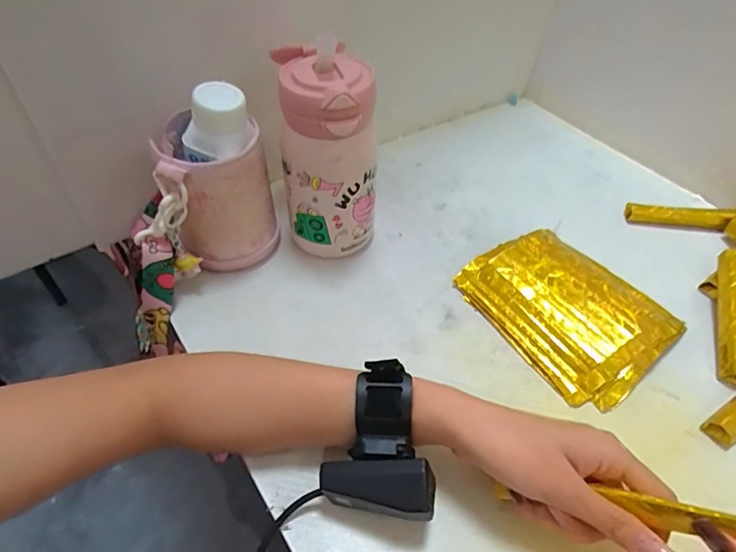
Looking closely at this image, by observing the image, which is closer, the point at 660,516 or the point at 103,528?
the point at 660,516

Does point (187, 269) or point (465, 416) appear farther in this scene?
point (187, 269)

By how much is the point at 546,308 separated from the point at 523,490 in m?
0.182

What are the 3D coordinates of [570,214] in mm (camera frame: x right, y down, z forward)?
(223, -68, 534)

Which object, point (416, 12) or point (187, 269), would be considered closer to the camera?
point (187, 269)

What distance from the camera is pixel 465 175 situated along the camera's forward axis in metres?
0.567

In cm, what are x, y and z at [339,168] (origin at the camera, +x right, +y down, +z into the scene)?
(-2.3, -8.8, 39.3)

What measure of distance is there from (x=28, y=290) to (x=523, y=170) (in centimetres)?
133.9

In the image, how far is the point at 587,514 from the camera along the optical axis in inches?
10.58

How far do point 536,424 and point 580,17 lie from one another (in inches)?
22.73

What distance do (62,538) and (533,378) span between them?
3.339ft

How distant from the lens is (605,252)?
508mm

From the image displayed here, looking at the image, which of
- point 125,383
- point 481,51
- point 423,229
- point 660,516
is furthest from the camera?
point 481,51

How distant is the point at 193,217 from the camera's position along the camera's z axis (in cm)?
39.9

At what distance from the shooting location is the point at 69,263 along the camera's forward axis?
128.8 cm

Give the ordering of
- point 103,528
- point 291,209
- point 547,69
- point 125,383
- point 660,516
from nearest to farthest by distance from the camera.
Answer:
point 660,516 → point 125,383 → point 291,209 → point 547,69 → point 103,528

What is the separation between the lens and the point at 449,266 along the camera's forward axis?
18.81 inches

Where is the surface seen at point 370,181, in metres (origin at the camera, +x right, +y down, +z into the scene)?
(0.002, -0.083, 0.427)

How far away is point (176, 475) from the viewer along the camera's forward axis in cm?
101.7

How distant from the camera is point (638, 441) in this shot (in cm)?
36.5

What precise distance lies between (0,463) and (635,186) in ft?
2.059

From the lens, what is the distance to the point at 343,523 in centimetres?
32.2

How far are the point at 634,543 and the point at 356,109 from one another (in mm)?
323
